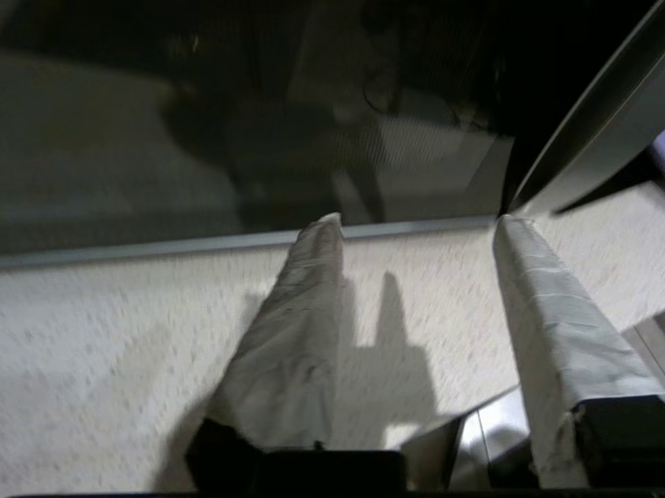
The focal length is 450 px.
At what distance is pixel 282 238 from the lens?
32.1 centimetres

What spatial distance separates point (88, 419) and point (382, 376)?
0.582 feet

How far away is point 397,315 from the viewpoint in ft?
1.022

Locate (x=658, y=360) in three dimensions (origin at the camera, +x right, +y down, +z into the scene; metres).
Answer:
(0.869, 0.299, 1.112)

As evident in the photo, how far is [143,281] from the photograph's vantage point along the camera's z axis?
1.024 feet

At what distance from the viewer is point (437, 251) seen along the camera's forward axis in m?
0.332

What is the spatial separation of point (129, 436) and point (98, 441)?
17 millimetres

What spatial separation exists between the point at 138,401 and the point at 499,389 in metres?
0.229

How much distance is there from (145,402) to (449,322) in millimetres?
202

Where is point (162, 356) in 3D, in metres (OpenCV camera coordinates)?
(-0.106, 0.068, 0.294)

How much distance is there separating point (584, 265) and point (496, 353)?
0.352 feet

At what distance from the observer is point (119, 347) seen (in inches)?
11.59

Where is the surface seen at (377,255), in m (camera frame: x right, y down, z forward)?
(0.033, 0.005, 0.329)

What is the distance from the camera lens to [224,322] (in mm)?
304

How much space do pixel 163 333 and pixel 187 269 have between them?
0.148ft

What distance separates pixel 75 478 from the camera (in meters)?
0.265

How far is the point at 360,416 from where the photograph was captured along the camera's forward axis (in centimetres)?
28.4

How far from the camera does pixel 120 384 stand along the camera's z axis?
28.6cm
